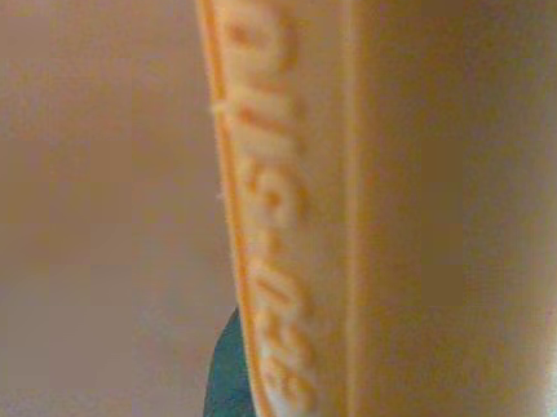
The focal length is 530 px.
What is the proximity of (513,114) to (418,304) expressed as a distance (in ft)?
0.07

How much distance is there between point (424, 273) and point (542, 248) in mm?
11

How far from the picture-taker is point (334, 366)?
0.06 m

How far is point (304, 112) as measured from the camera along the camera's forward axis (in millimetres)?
50

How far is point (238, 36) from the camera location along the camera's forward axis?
0.167 feet

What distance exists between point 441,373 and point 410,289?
0.01 m

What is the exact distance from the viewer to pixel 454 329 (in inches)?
2.12

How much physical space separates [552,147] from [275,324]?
3.6cm

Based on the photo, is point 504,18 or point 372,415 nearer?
point 504,18

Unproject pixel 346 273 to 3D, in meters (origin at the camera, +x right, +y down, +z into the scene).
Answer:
(0.007, 0.007, 0.055)

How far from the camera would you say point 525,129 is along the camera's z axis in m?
0.04

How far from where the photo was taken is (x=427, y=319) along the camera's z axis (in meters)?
0.05

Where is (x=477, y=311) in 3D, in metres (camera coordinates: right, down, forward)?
(0.020, 0.011, 0.053)

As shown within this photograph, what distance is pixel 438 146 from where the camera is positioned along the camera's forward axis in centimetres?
4.6

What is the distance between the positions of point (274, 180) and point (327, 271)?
0.44 inches

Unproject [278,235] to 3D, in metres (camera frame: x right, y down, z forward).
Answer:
(0.000, 0.003, 0.058)

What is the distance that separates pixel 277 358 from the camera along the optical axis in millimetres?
65

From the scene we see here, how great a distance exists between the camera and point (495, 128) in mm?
44
